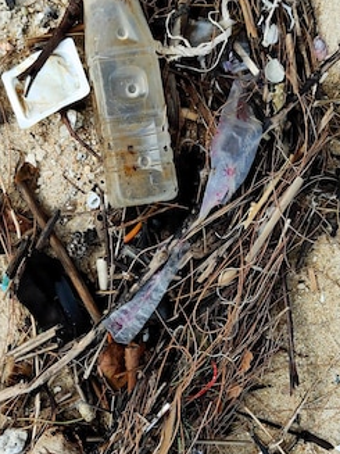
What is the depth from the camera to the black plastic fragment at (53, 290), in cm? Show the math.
Opposite edges: (27, 256), (77, 337)
Physical size across the view ≈ 7.2 cm
Size in pixels = √((77 − 27)² + (337 − 256)²) = 95 px
Focal length ≈ 800 px
Depth = focal length × physical size ÷ size in pixels = 800 × 7.2 ÷ 95 = 60.6 cm
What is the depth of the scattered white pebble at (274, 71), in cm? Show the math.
Opposite edges: (274, 58), (274, 84)
Physical size across the view ≈ 2.0 cm
Size in pixels = 84 − 58 = 26 px
Depth = focal length × physical size ÷ size in pixels = 800 × 2.0 ÷ 26 = 61.5 cm
